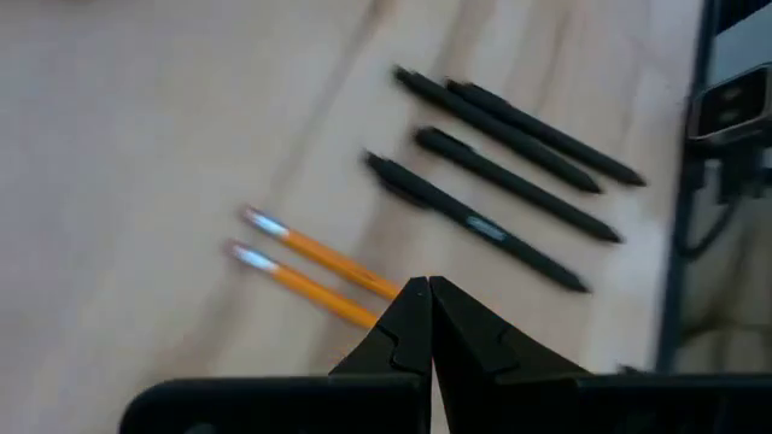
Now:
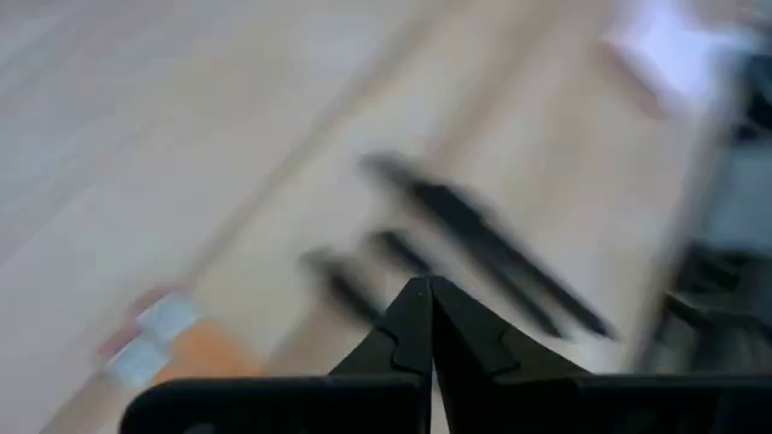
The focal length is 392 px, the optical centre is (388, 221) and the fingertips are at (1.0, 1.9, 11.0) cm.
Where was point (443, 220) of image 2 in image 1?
[458, 117]
